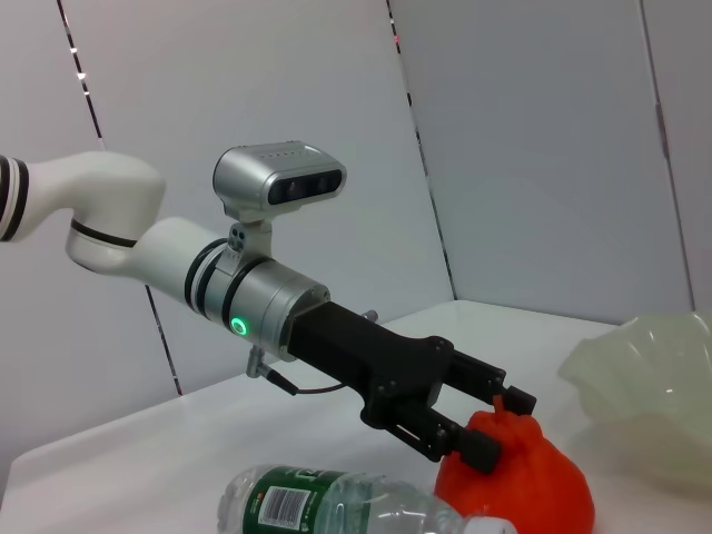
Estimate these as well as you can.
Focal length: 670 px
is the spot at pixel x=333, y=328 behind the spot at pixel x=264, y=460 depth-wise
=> no
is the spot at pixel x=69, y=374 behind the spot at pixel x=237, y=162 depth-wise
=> yes
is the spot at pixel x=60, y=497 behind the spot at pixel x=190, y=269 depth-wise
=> yes
